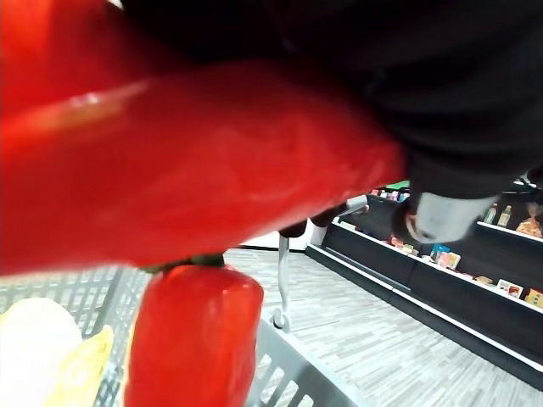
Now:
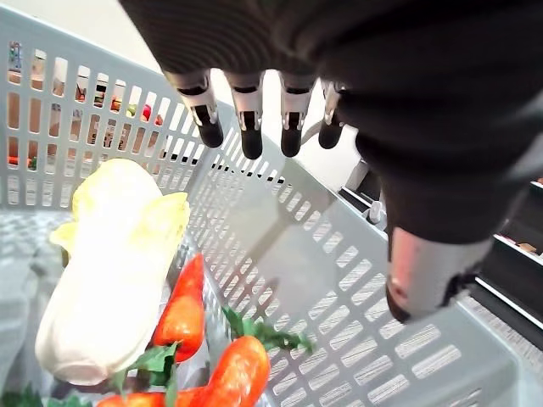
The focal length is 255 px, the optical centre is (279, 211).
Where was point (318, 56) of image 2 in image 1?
moved
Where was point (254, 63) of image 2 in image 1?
moved
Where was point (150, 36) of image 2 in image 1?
moved
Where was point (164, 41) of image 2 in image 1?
moved
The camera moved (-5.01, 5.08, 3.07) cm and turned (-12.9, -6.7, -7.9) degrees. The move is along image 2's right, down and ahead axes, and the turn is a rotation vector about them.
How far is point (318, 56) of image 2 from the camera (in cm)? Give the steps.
Match in image 1: it moved, so can't triangulate
Estimated depth ≈ 6.1 cm
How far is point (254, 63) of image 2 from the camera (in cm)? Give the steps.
Match in image 1: it moved, so can't triangulate
Estimated depth ≈ 8.6 cm
